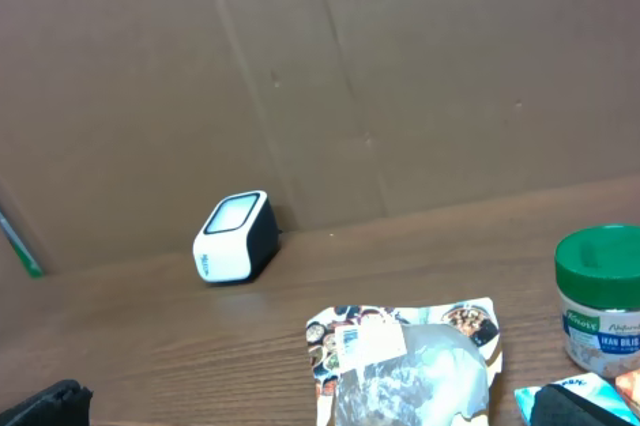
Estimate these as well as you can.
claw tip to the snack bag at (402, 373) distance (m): 0.209
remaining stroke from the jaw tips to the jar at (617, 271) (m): 0.158
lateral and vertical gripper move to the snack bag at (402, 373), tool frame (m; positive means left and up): [-0.052, -0.127]
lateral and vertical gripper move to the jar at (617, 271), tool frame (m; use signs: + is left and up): [-0.174, -0.051]
